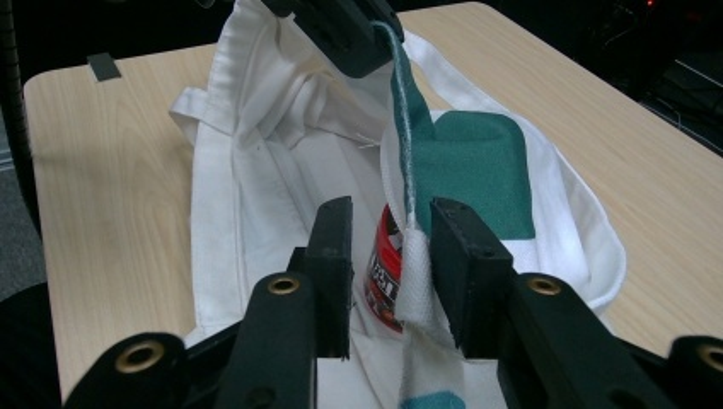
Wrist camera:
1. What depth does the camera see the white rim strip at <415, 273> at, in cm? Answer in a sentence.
Relative to the camera, the white rim strip at <415, 273> sits at a depth of 9.0 cm.
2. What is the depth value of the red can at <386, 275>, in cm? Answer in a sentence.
From where the picture was taken, the red can at <386, 275> is about 19.4 cm away.
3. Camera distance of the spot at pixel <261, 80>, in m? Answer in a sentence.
Looking through the camera, the spot at pixel <261, 80> is about 0.308 m away.
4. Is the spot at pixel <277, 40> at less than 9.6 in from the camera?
No.
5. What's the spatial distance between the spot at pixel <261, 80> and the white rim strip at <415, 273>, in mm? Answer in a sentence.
Between the spot at pixel <261, 80> and the white rim strip at <415, 273>, the distance is 266 mm.
